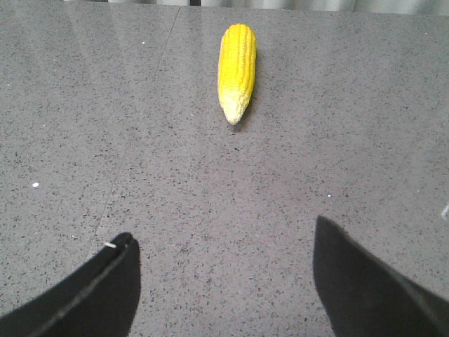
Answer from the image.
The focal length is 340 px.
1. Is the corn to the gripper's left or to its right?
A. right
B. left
A
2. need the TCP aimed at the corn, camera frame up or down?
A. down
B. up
B
